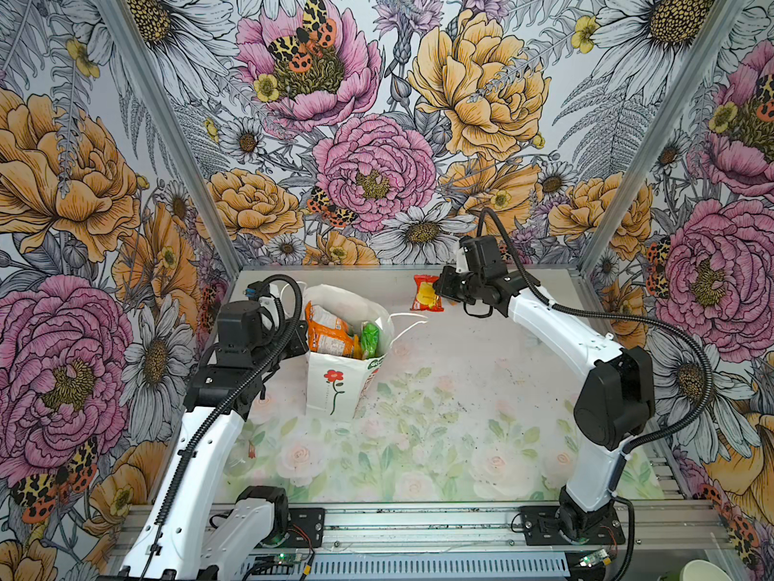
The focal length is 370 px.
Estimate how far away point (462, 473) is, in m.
0.826
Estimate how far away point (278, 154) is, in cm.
95.9
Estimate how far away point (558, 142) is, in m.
0.955
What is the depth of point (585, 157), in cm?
98.8
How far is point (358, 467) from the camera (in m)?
0.831
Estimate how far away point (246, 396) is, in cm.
49.9
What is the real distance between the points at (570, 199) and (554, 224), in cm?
9.4
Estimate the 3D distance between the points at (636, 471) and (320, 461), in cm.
72.1
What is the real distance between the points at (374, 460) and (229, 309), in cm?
50.0
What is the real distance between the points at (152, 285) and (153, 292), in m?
0.017
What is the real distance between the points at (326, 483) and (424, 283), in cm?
50.4
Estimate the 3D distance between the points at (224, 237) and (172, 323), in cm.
33.2
